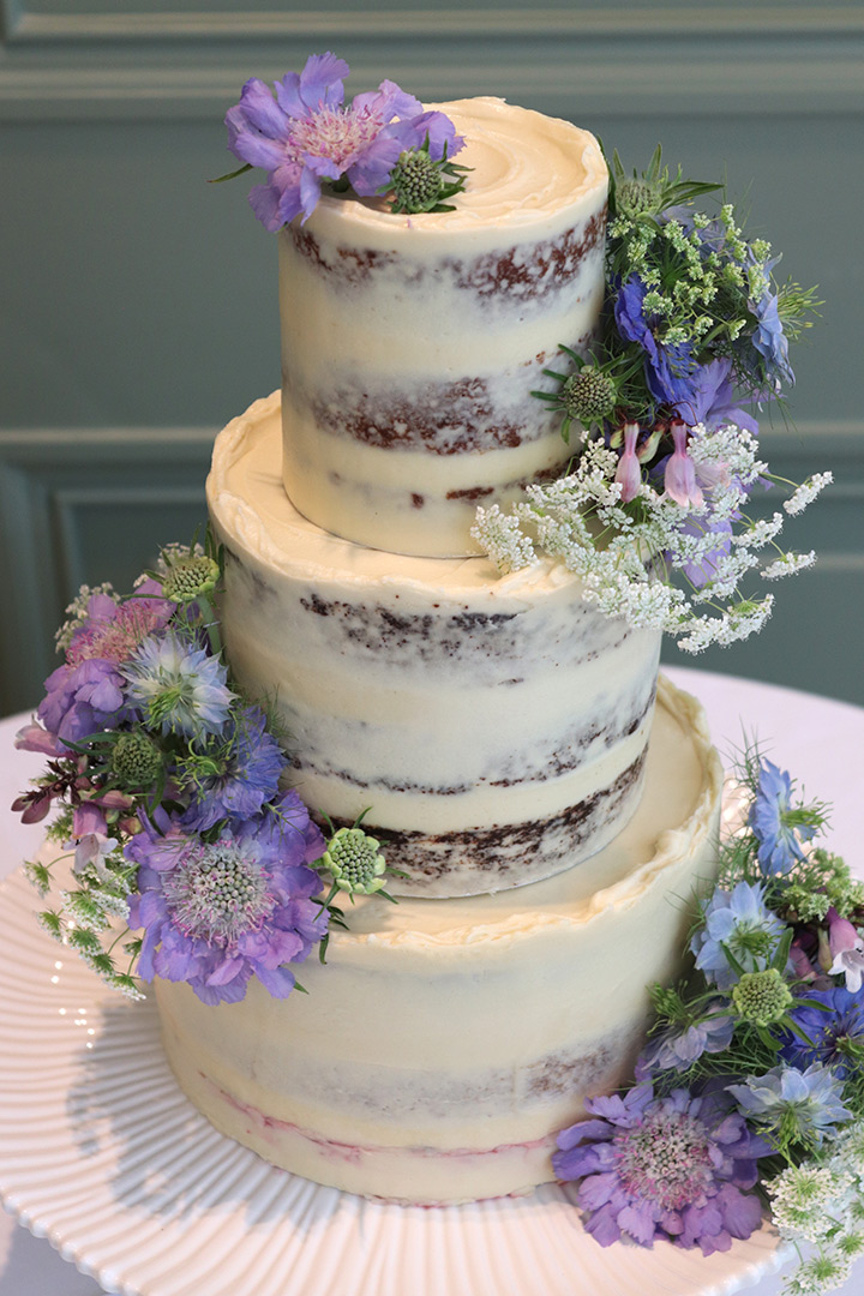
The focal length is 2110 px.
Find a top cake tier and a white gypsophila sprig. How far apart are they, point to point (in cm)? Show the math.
Top cake tier: at (438, 336), depth ≈ 68.8 cm
White gypsophila sprig: at (655, 538), depth ≈ 71.6 cm
Difference across the image ≈ 9.8 cm
Depth difference = 71.6 − 68.8 = 2.8 cm
Straight-line distance = √(difference across the image² + depth difference²) = √(9.8² + 2.8²) = 10.2 cm
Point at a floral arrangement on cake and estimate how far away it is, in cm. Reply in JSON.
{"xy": [671, 421], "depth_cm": 71.5}
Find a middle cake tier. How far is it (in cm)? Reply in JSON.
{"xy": [429, 689], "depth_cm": 72.2}
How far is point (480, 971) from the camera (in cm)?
75.4
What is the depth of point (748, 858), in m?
0.829
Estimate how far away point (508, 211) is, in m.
0.682
